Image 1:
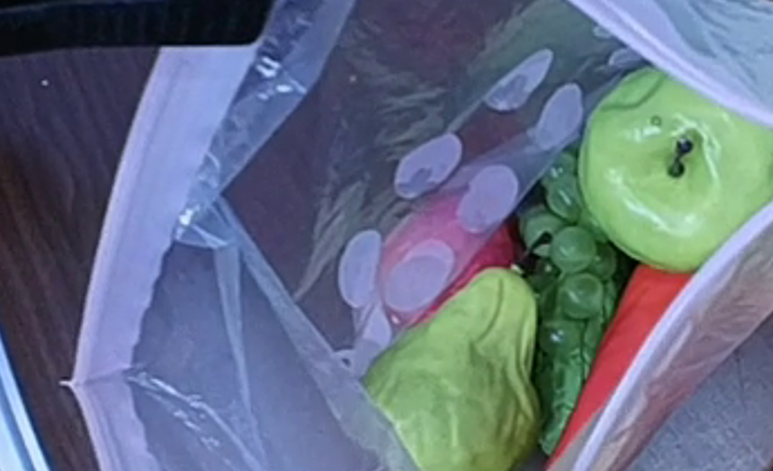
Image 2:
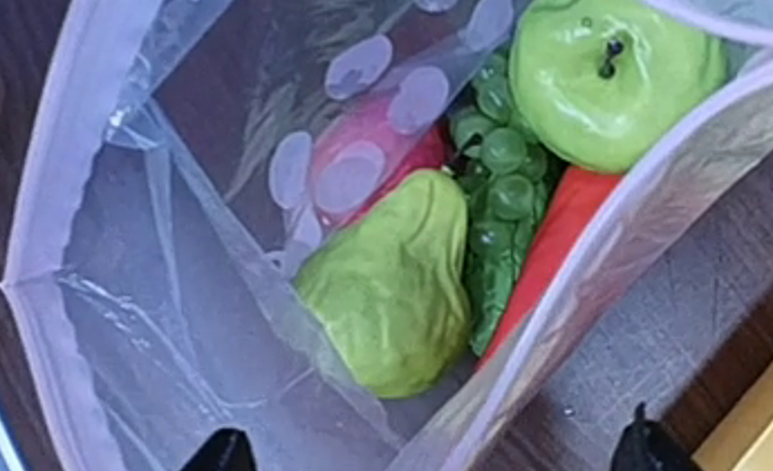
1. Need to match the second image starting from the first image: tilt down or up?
Down
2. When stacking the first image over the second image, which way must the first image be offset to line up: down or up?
Up
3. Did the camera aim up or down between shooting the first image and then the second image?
Down
